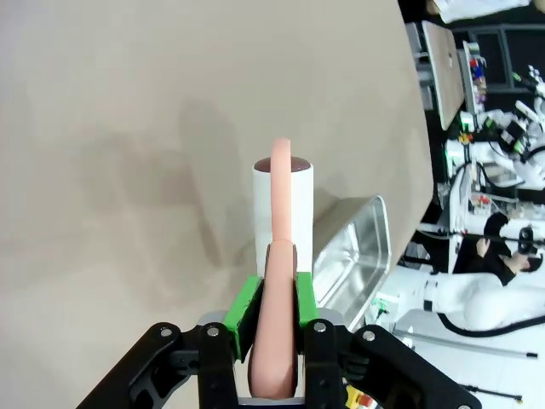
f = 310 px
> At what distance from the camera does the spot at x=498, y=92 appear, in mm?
Close to 2893 millimeters.
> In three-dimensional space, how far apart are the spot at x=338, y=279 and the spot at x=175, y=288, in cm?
Just about 25.6 centimeters.
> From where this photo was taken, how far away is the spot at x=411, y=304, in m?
Somewhere near 0.786 meters.
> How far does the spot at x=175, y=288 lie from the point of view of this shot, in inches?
It's 9.4 inches away.
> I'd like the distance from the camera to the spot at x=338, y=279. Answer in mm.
The spot at x=338, y=279 sits about 424 millimeters away.
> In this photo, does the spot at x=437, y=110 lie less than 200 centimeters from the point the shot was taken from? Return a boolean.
True
